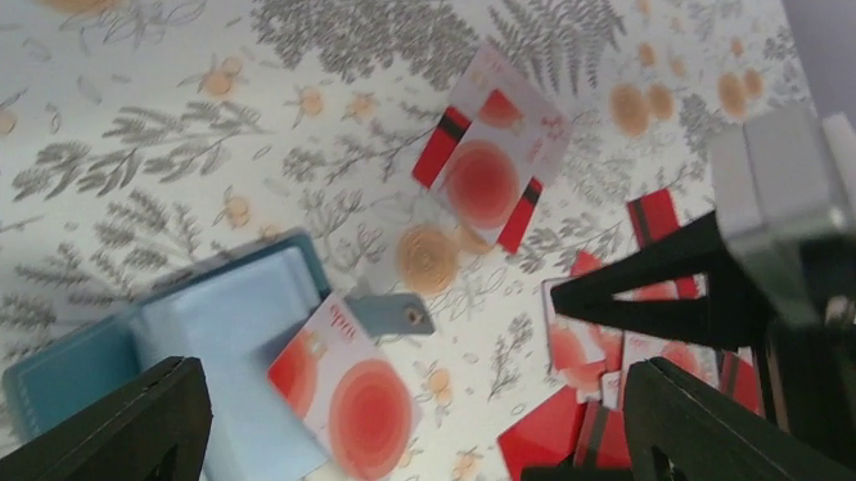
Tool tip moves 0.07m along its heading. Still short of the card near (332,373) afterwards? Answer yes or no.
Yes
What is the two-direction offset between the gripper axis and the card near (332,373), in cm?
3.9 left, 11.5 down
